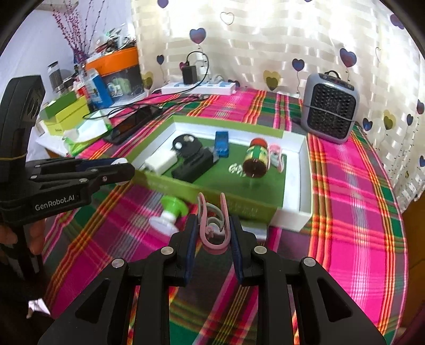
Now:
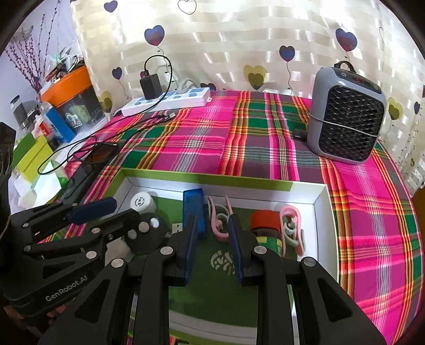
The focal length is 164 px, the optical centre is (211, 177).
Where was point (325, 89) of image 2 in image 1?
[311, 85]
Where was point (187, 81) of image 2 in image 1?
[218, 75]
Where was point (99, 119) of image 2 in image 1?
[137, 94]
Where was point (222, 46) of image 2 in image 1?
[249, 53]
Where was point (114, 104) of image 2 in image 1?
[153, 84]
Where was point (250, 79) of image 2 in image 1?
[268, 81]
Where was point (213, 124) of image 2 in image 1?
[236, 106]
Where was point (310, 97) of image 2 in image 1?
hidden
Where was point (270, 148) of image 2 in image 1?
[273, 124]
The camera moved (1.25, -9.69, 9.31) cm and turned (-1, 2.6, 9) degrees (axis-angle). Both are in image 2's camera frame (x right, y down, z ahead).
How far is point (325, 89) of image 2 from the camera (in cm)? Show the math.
Match in image 1: (311, 85)
Lens distortion: too large to triangulate
Estimated depth ≈ 13.6 cm
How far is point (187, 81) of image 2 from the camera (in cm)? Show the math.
Match in image 1: (218, 75)
Lens distortion: too large to triangulate
Estimated depth ≈ 38.9 cm
